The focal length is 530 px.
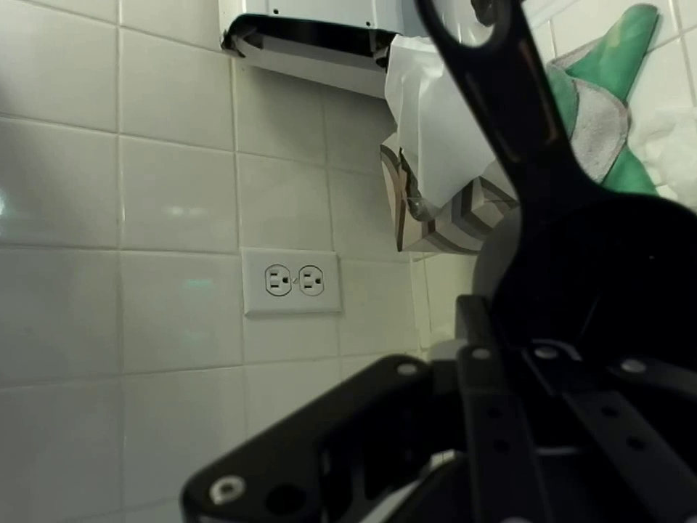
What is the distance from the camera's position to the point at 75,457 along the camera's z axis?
1.591ft

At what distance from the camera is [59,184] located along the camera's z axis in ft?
1.692

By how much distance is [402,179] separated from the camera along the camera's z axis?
19.36 inches

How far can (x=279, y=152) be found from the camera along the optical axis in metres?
0.632

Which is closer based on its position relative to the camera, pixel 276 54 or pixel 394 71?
pixel 394 71

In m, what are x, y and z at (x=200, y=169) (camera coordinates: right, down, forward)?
(-0.157, -0.098, 0.582)

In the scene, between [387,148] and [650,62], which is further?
[387,148]

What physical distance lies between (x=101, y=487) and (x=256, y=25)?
0.455 m

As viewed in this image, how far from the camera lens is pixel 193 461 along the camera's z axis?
526 millimetres

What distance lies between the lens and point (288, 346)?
0.591m

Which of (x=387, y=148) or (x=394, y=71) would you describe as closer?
(x=394, y=71)

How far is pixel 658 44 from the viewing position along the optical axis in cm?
41.9

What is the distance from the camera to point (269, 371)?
22.71 inches

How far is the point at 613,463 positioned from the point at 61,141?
558 millimetres

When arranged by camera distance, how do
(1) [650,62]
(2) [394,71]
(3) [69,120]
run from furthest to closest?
(3) [69,120] → (1) [650,62] → (2) [394,71]

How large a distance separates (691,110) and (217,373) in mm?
484

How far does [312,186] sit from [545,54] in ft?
0.964

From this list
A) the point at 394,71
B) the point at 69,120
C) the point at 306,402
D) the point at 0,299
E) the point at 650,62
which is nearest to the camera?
the point at 394,71

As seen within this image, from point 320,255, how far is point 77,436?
297 millimetres

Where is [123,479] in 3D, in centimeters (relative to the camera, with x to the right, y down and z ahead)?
(-20.2, 19.7, 49.8)

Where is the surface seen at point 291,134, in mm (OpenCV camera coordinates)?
(-67, -152, 644)

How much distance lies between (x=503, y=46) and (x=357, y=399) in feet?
0.315

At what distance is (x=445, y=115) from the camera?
1.231 ft
